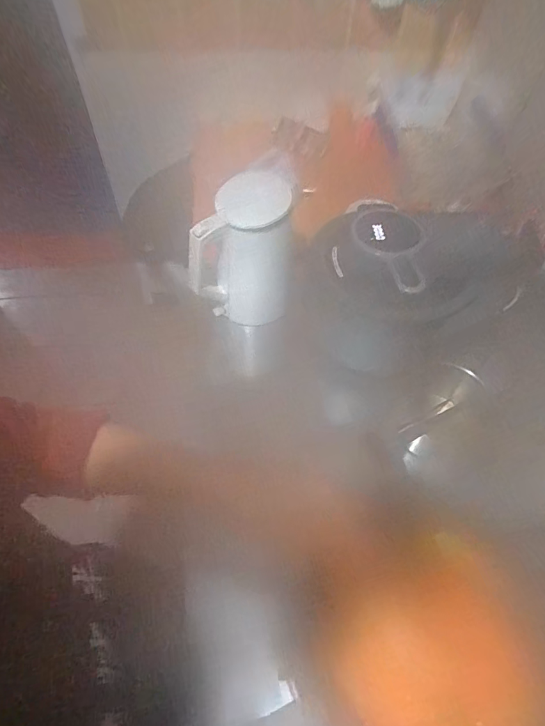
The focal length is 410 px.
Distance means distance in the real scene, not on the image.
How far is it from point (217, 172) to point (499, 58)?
82.4 centimetres

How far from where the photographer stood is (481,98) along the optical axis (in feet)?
3.817

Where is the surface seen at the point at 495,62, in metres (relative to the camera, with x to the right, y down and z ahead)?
(0.606, -0.818, 1.122)

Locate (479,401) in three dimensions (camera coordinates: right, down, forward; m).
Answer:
(0.360, 0.067, 0.717)

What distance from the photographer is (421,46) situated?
1.121m

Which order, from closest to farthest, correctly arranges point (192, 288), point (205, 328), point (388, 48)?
1. point (192, 288)
2. point (205, 328)
3. point (388, 48)

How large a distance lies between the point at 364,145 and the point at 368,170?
0.067 metres

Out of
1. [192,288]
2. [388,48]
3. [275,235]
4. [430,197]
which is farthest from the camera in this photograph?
[388,48]

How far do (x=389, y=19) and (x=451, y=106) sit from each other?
0.285m

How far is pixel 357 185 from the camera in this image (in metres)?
1.204

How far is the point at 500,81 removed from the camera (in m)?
1.138

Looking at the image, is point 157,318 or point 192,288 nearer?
point 192,288

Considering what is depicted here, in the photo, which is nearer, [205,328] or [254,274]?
[254,274]

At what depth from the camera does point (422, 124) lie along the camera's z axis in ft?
3.882

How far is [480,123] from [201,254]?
995 millimetres

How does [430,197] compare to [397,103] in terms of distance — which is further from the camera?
[397,103]

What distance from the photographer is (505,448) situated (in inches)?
27.03

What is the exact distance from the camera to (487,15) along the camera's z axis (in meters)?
1.078

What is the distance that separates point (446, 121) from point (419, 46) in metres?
0.205

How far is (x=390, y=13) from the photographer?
103.0 cm

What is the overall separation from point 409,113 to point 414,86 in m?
0.077

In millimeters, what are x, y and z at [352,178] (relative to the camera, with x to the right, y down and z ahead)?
(230, -533, 1191)

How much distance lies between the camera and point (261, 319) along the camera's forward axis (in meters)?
0.844
